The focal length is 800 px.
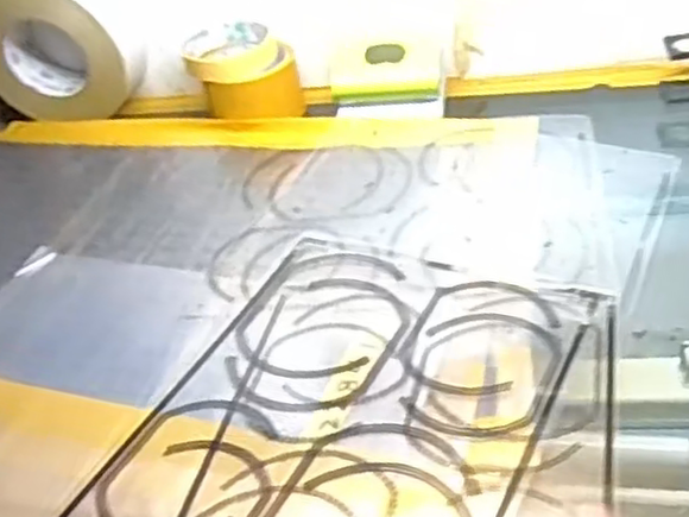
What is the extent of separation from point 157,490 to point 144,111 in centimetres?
52.2

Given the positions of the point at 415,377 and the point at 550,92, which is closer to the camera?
the point at 415,377

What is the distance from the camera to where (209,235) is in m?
0.64

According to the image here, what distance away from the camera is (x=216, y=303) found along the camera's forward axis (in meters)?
0.57

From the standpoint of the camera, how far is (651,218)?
56.3 cm

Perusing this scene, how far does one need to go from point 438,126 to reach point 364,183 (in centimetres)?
10.8

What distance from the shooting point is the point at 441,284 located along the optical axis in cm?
54.5

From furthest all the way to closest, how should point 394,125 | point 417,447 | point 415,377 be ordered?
point 394,125 > point 415,377 > point 417,447

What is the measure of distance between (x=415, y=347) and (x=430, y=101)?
0.33 metres

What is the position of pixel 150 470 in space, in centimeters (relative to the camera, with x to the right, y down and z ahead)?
(-10.9, 12.0, 46.4)

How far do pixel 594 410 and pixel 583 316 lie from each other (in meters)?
0.07

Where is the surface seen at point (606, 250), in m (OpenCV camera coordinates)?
(0.182, -0.006, 0.542)

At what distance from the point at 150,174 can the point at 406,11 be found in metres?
0.32

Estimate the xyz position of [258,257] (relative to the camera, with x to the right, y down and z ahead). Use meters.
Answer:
(-0.062, 0.000, 0.608)

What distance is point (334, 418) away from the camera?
464mm

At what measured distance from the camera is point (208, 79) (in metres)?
0.77

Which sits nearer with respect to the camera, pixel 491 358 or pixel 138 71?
pixel 491 358

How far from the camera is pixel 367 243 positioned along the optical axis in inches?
23.59

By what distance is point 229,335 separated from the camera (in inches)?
21.55

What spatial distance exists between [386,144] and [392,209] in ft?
0.34

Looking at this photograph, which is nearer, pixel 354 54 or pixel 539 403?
pixel 539 403

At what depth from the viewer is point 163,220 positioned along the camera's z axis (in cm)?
68.0

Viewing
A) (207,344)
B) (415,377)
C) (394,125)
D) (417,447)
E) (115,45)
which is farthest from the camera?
(115,45)
